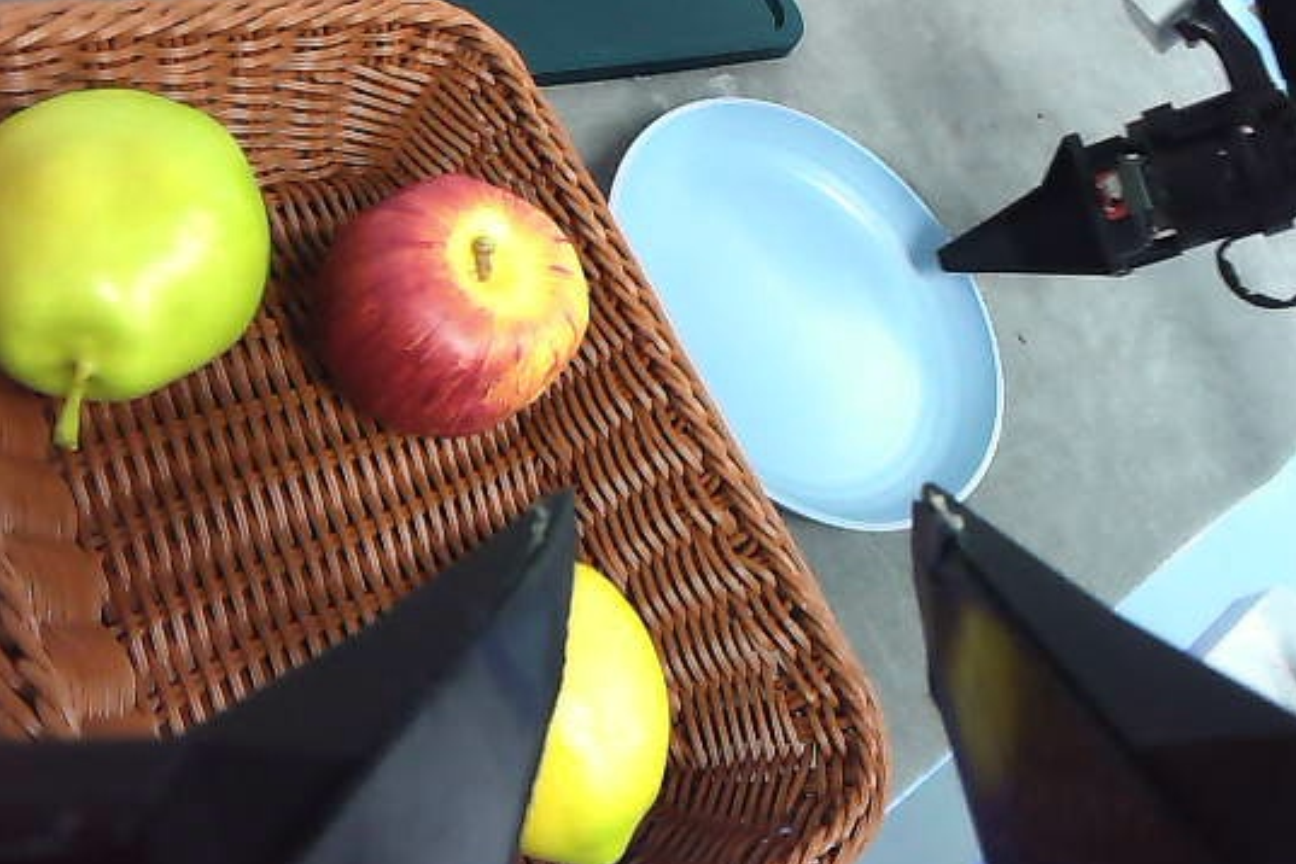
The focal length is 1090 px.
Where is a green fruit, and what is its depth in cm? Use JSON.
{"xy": [109, 203], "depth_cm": 25.1}
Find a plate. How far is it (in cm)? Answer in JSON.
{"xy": [843, 355], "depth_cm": 48.6}
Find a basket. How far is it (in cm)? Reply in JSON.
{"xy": [232, 517], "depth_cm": 30.2}
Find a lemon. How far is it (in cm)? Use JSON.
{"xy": [609, 734], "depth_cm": 27.4}
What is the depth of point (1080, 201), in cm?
47.2
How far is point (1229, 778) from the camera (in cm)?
6.5
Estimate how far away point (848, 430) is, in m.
0.465
